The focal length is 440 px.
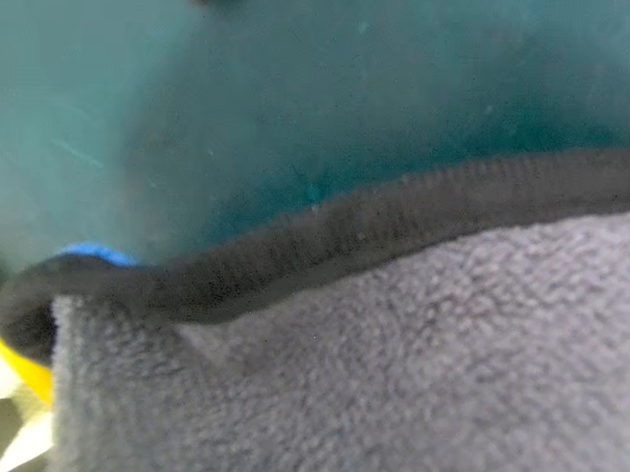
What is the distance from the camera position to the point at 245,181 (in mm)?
122

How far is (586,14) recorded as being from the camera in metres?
0.08

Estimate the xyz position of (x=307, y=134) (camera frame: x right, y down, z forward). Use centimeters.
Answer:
(-0.1, -2.3, 11.2)

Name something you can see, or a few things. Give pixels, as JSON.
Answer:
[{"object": "grey fleece cloth", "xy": [381, 419]}]

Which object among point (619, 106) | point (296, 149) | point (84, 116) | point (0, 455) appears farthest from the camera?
point (0, 455)

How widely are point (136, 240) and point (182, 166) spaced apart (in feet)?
0.09

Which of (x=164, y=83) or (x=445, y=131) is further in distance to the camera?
(x=164, y=83)

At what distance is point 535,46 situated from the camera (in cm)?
8.8

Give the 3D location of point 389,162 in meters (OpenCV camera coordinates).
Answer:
(0.019, -0.016, 0.106)

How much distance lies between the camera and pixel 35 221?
6.02 inches

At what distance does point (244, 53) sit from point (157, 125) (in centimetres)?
3.1

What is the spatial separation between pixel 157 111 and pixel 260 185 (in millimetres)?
32

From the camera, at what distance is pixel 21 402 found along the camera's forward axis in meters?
0.17

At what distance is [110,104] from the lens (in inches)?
5.15

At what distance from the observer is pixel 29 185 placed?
150 millimetres

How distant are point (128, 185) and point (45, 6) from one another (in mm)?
44

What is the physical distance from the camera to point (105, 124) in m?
0.13

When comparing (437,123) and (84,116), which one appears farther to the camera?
(84,116)
